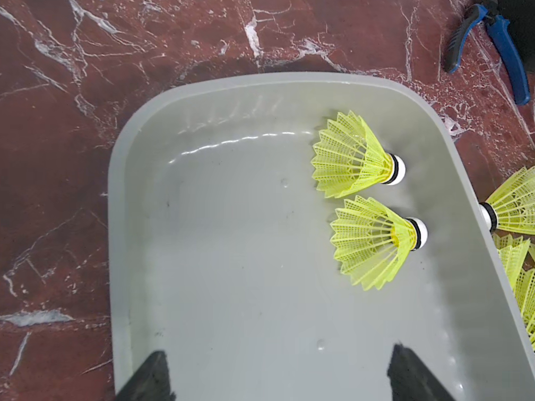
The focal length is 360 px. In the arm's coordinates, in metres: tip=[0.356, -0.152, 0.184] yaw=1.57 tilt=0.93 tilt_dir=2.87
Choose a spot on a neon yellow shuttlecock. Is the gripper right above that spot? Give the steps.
Neon yellow shuttlecock: at (523, 208)
Spot straight below the gripper: (196, 342)
Offset right in the image ≈ 0.276 m
Offset up in the image ≈ 0.101 m
Image right, in the arm's axes = (cos(yaw), sin(yaw)) = (cos(1.57), sin(1.57)) = (0.001, 1.000)
Image up, in the arm's axes = (-sin(yaw), cos(yaw)) = (-1.000, 0.001)
Move = offset right · image right + offset up · image up = 0.276 · (0.001, 1.000) + 0.101 · (-1.000, 0.001) = (-0.101, 0.276) m
Goal = tip + move = (0.356, -0.152) + (-0.101, 0.276) = (0.255, 0.124) m
Distance to move = √((-0.101)² + 0.276²) = 0.294 m
Lined up (within 0.02 m)? 0.294 ≥ 0.02, so no
